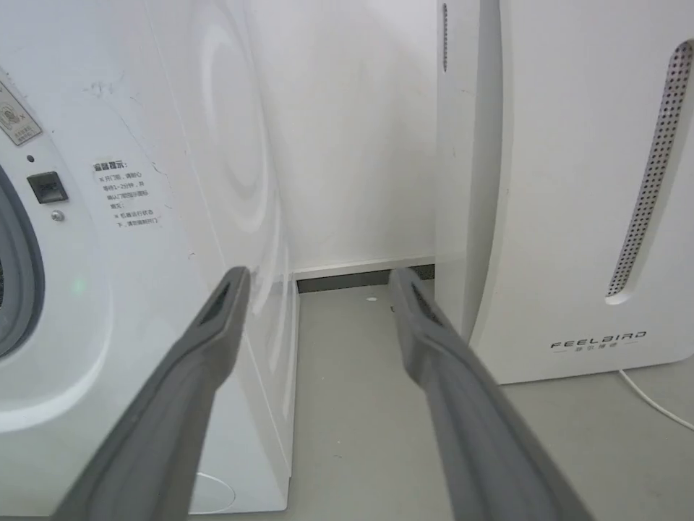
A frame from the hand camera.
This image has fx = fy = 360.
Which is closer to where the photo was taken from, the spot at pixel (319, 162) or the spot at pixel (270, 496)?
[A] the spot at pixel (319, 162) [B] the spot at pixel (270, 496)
[B] the spot at pixel (270, 496)
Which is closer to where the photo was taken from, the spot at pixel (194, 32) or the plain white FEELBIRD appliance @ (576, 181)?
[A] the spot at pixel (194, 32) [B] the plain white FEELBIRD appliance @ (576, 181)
[A] the spot at pixel (194, 32)
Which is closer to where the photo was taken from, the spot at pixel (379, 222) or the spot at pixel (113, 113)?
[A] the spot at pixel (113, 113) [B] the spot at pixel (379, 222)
[A] the spot at pixel (113, 113)
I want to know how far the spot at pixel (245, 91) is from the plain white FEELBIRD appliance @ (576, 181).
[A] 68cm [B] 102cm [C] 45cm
[C] 45cm
